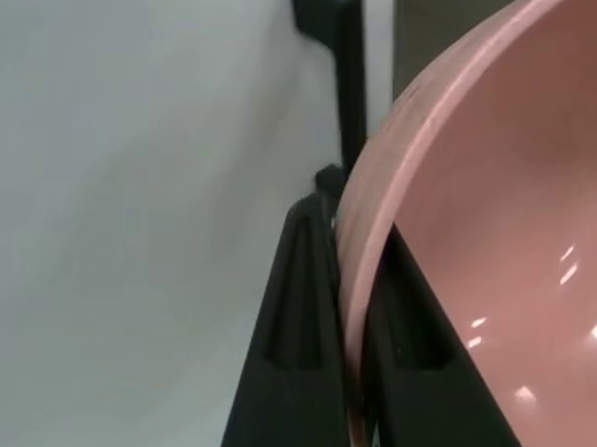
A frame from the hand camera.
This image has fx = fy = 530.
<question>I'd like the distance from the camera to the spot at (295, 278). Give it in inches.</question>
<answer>Approximately 3.7 inches.</answer>
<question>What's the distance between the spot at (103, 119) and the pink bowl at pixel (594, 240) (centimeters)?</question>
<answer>Approximately 14.6 centimeters.</answer>
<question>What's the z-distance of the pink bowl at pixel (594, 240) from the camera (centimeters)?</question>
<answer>Approximately 15.1 centimeters.</answer>
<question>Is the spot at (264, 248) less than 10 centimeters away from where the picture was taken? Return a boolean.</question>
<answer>False</answer>
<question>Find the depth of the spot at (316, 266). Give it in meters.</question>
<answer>Approximately 0.093 meters.</answer>
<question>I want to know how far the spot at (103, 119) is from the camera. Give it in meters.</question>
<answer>Approximately 0.156 meters.</answer>
